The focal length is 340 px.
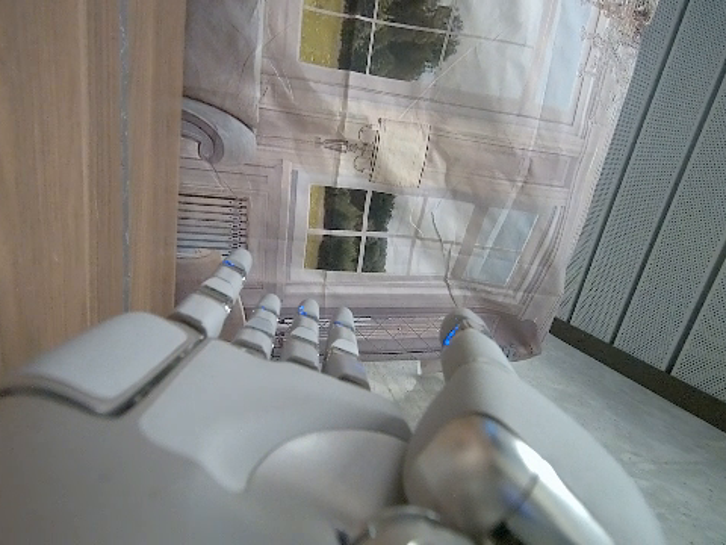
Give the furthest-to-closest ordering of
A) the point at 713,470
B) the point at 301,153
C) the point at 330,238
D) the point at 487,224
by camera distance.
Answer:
the point at 713,470, the point at 487,224, the point at 330,238, the point at 301,153

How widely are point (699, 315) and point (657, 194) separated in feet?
1.393

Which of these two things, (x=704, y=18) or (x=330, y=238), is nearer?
(x=330, y=238)

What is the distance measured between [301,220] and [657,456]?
1033 mm

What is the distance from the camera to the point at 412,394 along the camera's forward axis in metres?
0.921

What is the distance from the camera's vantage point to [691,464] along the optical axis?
0.938m

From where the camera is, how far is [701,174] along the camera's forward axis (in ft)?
4.209

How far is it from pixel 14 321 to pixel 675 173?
178.4 centimetres

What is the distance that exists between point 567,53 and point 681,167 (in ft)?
3.179

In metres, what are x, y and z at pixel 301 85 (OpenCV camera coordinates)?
(-0.113, -0.307, 0.601)

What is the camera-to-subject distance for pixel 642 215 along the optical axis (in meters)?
1.426

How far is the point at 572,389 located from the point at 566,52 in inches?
36.66

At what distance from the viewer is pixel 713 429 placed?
1142mm

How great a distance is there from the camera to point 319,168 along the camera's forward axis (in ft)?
2.185

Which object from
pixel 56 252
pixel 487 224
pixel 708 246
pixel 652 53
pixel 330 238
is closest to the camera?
pixel 56 252

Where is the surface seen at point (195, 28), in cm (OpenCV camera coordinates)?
(-27.7, -37.1, 53.4)

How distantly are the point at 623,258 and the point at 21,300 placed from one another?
1.774 metres

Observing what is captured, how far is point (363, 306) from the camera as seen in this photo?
78.4cm

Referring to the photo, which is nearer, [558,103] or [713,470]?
[558,103]

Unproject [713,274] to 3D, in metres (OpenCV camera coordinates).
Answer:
(1.101, 0.010, 1.222)

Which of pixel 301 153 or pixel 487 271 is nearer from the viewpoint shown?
pixel 301 153

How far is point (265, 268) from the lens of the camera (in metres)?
0.684

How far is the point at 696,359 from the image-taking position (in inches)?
48.31
